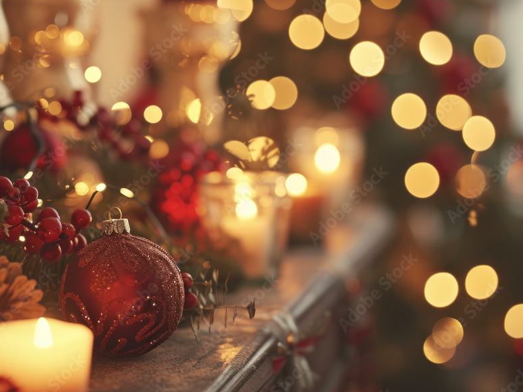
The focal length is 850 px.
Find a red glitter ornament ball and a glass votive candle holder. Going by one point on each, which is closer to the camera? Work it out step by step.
Red glitter ornament ball: pixel (123, 291), depth ≈ 48.0 cm
Glass votive candle holder: pixel (247, 219), depth ≈ 65.0 cm
Depths: 48.0 < 65.0
Closer to the camera: red glitter ornament ball
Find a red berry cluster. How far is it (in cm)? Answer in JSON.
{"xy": [101, 127], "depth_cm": 65.3}
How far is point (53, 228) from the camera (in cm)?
48.2
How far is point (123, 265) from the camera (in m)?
0.485
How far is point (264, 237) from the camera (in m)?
0.653
